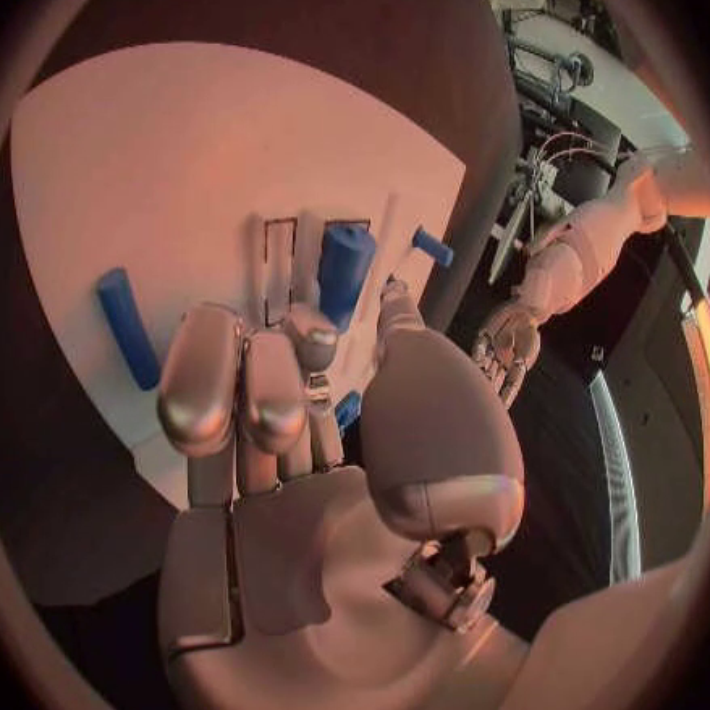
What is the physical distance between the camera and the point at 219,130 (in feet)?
0.21

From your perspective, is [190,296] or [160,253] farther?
[190,296]

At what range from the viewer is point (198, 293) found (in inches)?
3.71

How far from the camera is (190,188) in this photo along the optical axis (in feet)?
0.22

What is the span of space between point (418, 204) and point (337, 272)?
137 millimetres

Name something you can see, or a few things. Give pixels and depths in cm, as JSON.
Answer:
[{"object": "blue cylinder", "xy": [343, 272], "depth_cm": 12.4}]

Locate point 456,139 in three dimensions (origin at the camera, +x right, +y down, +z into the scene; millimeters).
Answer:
(121, -198, 191)

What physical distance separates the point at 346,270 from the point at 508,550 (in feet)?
3.77

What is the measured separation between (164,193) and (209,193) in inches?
0.83

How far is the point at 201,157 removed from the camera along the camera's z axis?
0.209 feet

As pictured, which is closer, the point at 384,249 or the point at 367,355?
the point at 384,249

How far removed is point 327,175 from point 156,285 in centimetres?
10.7

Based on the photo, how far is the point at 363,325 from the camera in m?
0.24

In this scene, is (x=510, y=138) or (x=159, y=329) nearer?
(x=159, y=329)

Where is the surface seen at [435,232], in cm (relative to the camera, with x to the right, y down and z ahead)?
(10.8, -12.9, 26.0)

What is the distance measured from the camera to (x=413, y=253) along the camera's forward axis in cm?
23.9

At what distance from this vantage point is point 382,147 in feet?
0.43

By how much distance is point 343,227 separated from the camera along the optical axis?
0.12 meters
